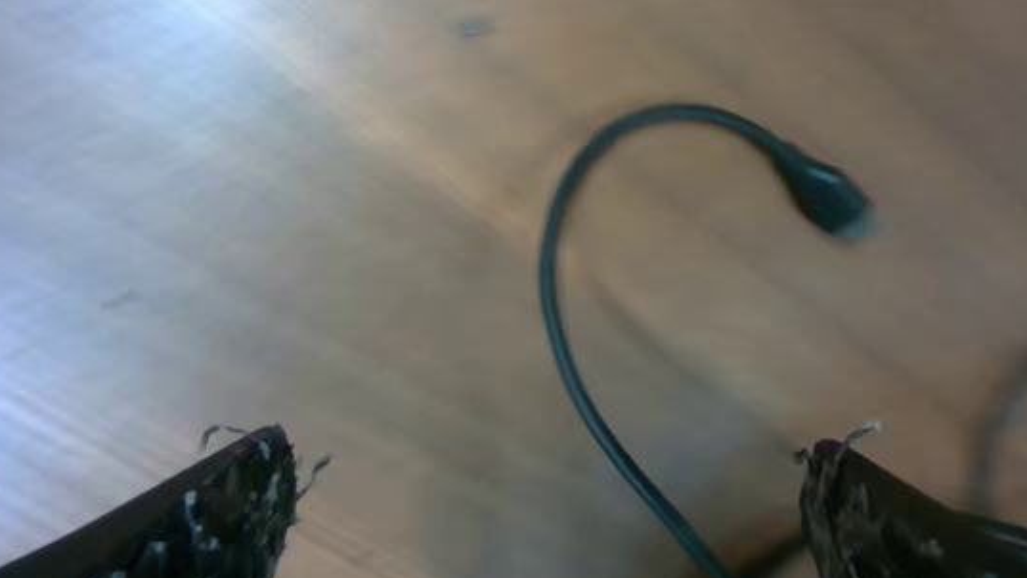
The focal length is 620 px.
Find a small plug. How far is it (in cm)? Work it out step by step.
Pixel: (830, 200)
Edges: (805, 214), (842, 173)
Size in the image = sqrt((842 - 805)**2 + (214 - 173)**2) = 55 px
Physical size ~ 2.4 cm
Depth = focal length * physical size / size in the image = 620 * 2.4 / 55 = 27.1 cm
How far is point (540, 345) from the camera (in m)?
0.24
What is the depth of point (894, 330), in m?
0.28
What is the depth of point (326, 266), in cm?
22.1
